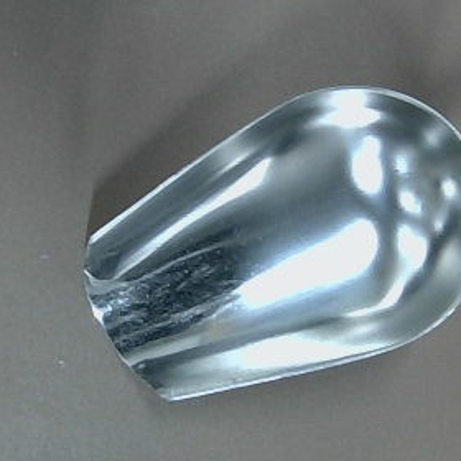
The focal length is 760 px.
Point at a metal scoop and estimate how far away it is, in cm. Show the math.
Location: (323, 236)
Endpoints: (379, 89), (438, 324)
Size in pixels = sqrt((438 - 379)**2 + (324 - 89)**2) = 242 px
Physical size ~ 8.6 cm
Distance = focal length * physical size / size in pixels = 760 * 8.6 / 242 = 27.0 cm
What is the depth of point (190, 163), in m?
0.295
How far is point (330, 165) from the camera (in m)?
0.275
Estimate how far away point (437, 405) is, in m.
0.318
